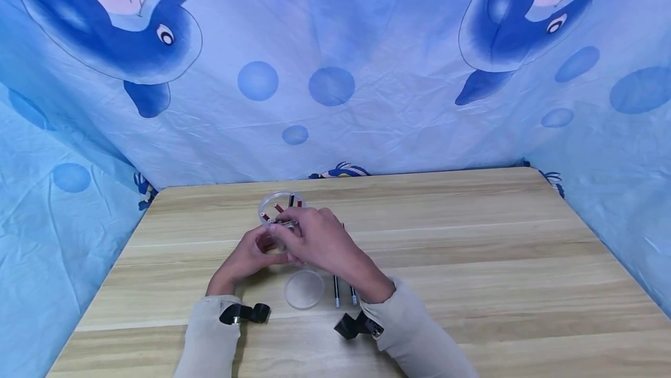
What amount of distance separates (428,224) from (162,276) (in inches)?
22.18

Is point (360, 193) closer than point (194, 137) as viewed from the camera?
No

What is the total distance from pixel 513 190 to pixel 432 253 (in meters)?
0.28

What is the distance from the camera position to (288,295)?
1.452 feet

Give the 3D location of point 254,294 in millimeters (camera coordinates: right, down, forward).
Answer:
(-160, 216, 447)

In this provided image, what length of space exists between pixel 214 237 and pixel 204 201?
0.443 ft

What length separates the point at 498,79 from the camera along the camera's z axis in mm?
462

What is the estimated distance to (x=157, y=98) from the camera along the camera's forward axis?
17.43 inches

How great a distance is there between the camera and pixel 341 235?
0.31 meters

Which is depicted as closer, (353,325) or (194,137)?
(353,325)

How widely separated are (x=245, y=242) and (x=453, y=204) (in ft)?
1.52

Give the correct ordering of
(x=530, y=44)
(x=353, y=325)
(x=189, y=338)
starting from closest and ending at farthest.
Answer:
(x=353, y=325), (x=189, y=338), (x=530, y=44)

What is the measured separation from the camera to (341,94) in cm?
47.9

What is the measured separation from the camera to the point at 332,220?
1.045 feet

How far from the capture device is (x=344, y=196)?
0.62m

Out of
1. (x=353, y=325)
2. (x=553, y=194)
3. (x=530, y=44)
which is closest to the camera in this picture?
(x=353, y=325)

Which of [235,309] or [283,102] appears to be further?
[283,102]

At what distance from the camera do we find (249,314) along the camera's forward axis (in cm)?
39.3

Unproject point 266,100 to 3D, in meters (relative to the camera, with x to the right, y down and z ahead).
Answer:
(-0.142, -0.186, 0.466)

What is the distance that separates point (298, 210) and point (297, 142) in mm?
283

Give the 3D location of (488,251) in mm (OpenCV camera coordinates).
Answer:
(305, 144, 504)

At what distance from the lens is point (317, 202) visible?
59.5 cm

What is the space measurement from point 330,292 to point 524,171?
0.61 metres
